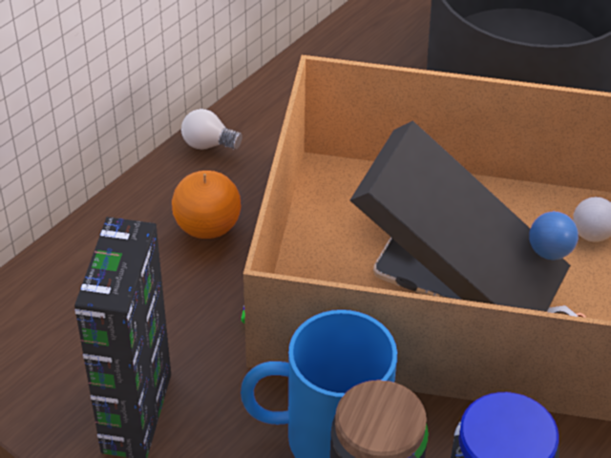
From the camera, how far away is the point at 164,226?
1.243 metres

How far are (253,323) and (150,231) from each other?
0.148 m

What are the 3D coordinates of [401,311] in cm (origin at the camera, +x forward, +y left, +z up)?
(105.0, -7.4, -6.3)

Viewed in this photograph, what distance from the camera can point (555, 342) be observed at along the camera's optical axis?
41.16 inches

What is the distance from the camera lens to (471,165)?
1.280 metres

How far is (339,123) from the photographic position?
4.165 ft

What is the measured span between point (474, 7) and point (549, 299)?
1.370 ft

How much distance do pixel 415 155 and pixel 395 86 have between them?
139mm

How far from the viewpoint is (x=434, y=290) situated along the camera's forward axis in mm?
1182

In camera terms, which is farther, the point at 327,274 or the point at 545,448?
the point at 327,274

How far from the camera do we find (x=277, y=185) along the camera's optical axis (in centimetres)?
114.4

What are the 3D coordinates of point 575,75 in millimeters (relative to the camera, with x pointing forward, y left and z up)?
(1274, -251, 143)

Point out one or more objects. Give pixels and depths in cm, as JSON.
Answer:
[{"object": "mug", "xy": [327, 364], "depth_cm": 108.3}, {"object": "bulb", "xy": [208, 131], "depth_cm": 128.4}]

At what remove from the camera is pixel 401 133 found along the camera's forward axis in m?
1.110

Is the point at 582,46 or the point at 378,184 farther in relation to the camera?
the point at 582,46

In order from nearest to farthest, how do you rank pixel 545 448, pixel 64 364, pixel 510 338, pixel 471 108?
1. pixel 545 448
2. pixel 510 338
3. pixel 64 364
4. pixel 471 108

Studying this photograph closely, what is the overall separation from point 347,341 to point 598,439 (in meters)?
0.220

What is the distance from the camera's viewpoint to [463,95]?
1.218 m
